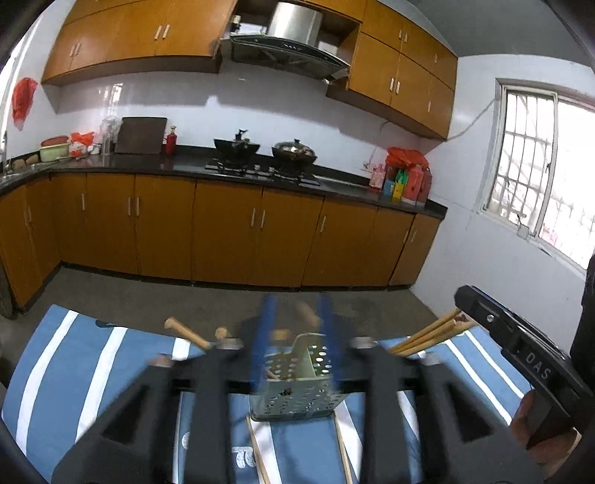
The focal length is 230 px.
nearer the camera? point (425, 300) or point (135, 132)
point (135, 132)
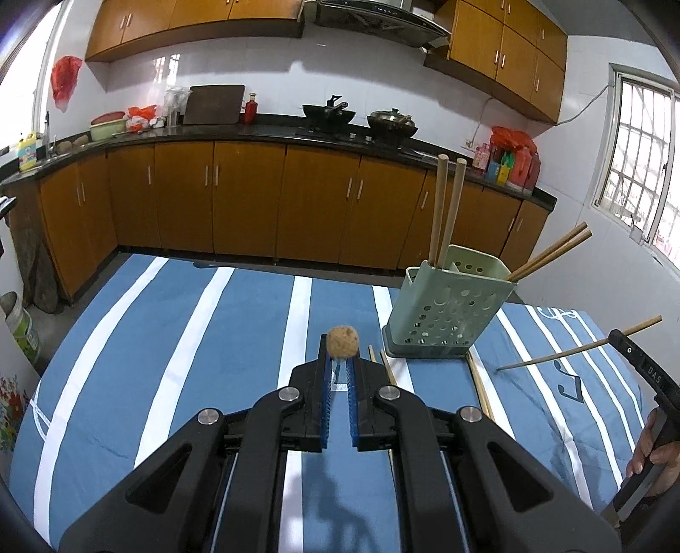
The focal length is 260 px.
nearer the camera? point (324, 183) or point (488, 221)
point (324, 183)
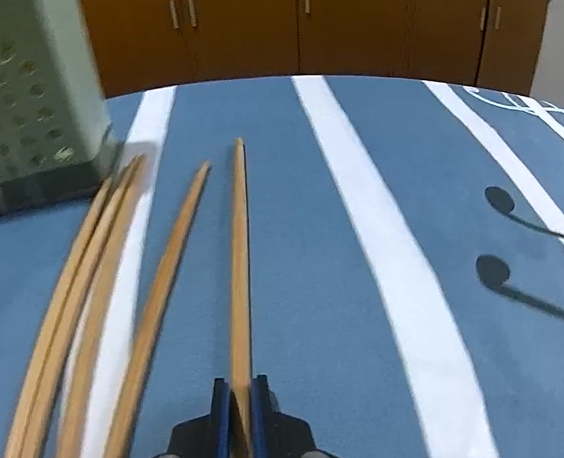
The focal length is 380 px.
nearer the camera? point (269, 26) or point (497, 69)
point (269, 26)
